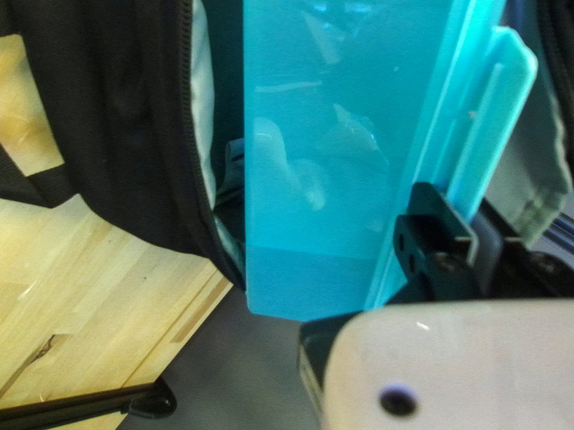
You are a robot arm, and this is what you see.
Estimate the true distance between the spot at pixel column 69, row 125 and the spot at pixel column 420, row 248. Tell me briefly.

8.1 in

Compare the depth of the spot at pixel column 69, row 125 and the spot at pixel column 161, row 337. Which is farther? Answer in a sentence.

The farther one is the spot at pixel column 161, row 337.

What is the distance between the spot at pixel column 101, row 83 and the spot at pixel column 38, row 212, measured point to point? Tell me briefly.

About 4.5 in.

